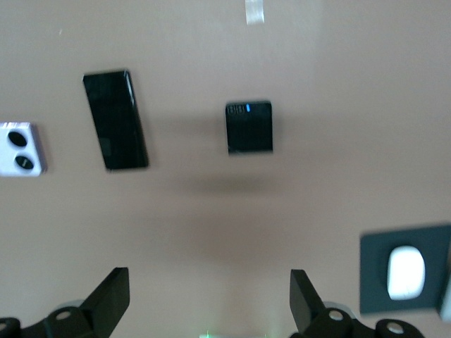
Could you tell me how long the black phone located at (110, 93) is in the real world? 15.3 centimetres.
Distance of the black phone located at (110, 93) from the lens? 41.4 centimetres.
